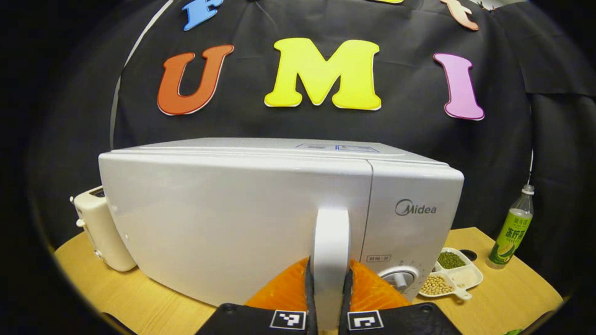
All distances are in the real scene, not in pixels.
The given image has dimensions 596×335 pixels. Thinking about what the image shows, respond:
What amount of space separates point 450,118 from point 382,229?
0.580m

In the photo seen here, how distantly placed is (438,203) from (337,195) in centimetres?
7.2

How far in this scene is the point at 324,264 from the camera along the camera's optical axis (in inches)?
3.88

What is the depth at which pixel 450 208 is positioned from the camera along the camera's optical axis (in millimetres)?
107

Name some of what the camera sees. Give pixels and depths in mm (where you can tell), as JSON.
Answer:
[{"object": "toaster", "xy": [96, 231]}, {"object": "bottle", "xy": [509, 233]}, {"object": "divided tray", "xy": [456, 275], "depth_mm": 204}, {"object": "microwave oven", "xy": [235, 222], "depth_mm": 133}, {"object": "tabletop", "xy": [124, 301]}]

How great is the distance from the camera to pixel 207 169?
127 millimetres

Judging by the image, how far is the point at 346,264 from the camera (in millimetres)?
98

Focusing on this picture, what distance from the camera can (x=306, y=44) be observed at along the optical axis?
524 millimetres

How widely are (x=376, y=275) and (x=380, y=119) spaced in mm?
518

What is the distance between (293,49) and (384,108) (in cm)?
36.0

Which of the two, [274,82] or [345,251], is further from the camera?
[274,82]

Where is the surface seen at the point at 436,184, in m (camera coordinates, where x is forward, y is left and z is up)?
(0.106, -0.090, -0.012)

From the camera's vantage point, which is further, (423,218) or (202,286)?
(202,286)

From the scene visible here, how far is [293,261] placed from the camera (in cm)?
13.3

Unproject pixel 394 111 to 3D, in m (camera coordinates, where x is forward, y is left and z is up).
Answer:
(0.507, -0.274, 0.192)

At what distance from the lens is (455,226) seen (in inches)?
18.63

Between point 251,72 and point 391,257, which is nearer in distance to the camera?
point 391,257

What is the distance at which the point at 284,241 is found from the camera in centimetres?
13.0
